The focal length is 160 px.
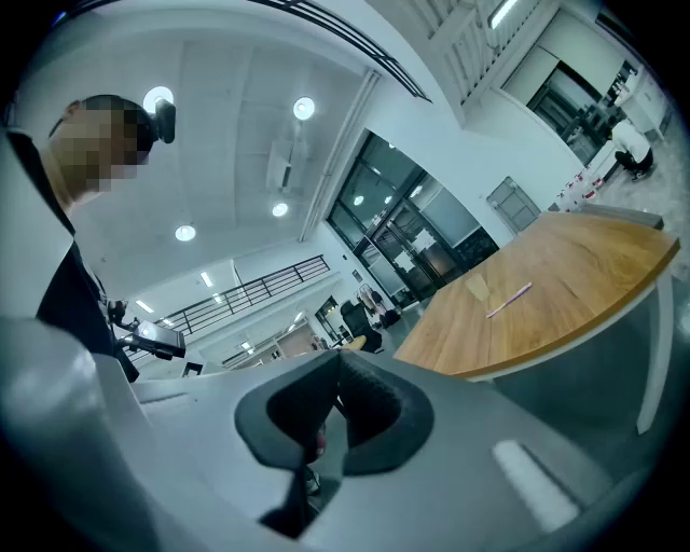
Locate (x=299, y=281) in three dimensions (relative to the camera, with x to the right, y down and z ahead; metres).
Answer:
(-1.331, 0.273, 4.564)

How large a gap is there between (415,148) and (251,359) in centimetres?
629.1

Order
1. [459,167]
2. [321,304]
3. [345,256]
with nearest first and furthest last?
[459,167] < [345,256] < [321,304]

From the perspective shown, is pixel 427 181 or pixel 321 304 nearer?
pixel 427 181

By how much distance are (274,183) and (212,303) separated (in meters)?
3.349

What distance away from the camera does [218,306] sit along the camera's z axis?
3.433 metres

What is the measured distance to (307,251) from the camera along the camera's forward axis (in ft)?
17.226

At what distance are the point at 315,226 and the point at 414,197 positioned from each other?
10.332ft

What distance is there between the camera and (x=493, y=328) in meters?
0.331

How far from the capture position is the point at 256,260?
4410mm

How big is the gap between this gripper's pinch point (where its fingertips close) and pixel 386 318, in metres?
4.076

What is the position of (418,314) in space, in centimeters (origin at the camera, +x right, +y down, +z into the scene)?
(161.2, 92.3, 335.6)

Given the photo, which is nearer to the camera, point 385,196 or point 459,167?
point 459,167

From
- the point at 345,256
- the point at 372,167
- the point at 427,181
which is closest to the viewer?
the point at 427,181

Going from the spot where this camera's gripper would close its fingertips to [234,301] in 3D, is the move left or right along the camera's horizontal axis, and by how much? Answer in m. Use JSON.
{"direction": "left", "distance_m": 2.752}

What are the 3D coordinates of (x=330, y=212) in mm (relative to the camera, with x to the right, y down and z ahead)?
(-468, -1836, 4846)

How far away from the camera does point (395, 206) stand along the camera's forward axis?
11.285ft

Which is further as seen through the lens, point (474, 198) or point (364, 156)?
point (364, 156)

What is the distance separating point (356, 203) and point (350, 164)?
3.327 feet

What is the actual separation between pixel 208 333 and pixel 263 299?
5.064 ft

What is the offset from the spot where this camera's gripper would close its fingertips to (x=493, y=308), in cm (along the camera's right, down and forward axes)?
(46.4, 6.0, 29.1)

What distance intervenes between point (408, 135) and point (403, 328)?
3.919m

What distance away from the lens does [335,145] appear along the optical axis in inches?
123.91

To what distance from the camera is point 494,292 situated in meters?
0.460

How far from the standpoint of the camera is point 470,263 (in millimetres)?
2467

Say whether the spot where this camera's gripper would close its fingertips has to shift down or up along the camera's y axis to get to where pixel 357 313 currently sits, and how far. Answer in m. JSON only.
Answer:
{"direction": "down", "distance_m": 0.447}

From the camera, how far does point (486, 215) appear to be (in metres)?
2.094
